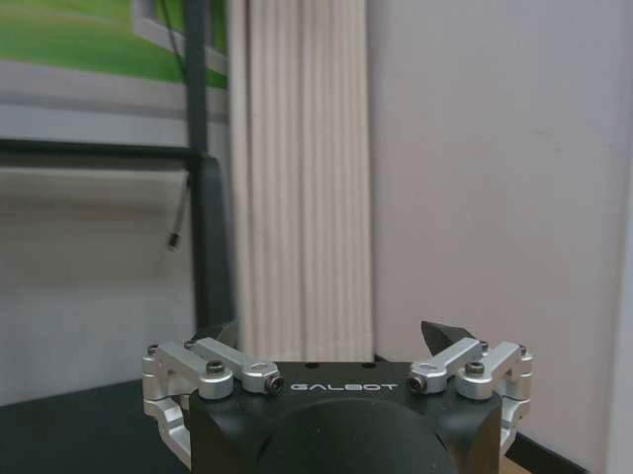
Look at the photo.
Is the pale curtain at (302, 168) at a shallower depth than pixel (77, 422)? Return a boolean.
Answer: false
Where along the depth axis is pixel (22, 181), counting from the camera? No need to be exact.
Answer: 78 centimetres
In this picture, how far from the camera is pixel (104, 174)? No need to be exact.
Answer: 85 centimetres
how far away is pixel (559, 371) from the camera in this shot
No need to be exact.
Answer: 66 centimetres
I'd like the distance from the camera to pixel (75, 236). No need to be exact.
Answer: 84 centimetres
